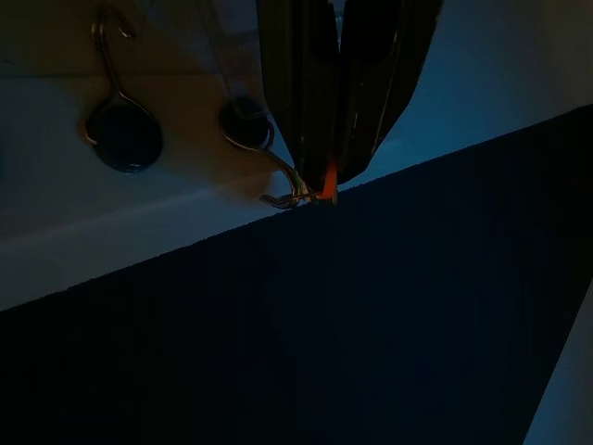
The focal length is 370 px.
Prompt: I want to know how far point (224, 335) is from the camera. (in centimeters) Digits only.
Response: 12.8

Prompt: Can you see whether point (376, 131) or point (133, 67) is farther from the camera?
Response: point (133, 67)

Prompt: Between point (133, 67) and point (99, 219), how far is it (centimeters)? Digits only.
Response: 4.7

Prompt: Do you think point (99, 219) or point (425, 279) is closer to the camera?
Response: point (99, 219)

